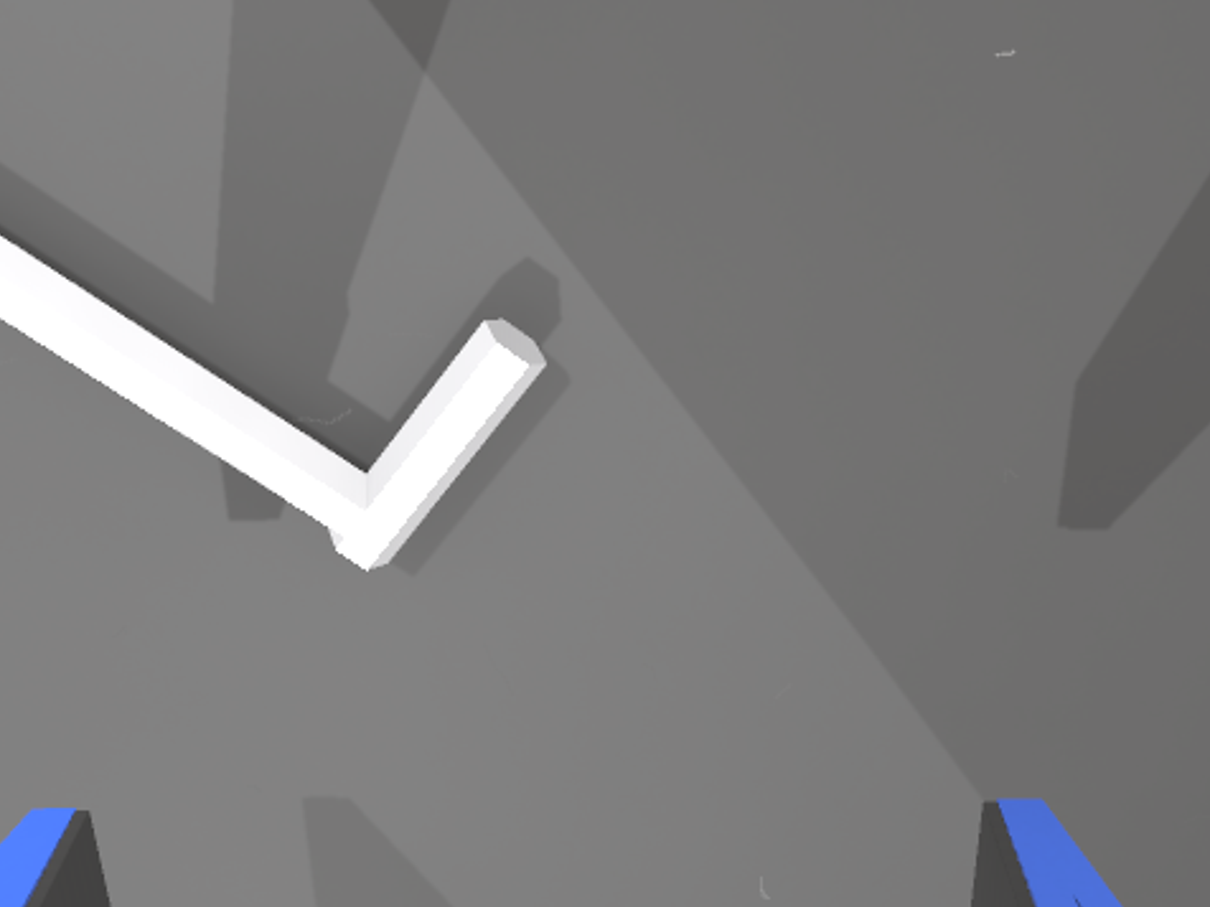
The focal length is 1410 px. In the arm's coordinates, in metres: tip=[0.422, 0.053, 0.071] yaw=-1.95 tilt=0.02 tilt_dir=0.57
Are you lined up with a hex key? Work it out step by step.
Hex key: at (171, 377)
Going straight down, the gripper lands at: (556, 687)
Gap right in the picture ≈ -0.038 m
Gap up in the picture ≈ 0.043 m
Picture right, in the arm's axes = (cos(yaw), sin(yaw)) = (cos(-1.95), sin(-1.95)) = (-0.370, -0.929)
Picture up, in the arm's axes = (-sin(yaw), cos(yaw)) = (0.929, -0.370)
Move = gap right × picture right + gap up × picture up = -0.038 × (-0.370, -0.929) + 0.043 × (0.929, -0.370) = (0.054, 0.019) m
Goal = tip + move = (0.422, 0.053) + (0.054, 0.019) = (0.476, 0.072) m
Length of the move = √(0.054² + 0.019²) = 0.057 m
Lined up (within 0.02 m)? 0.057 ≥ 0.02, so no
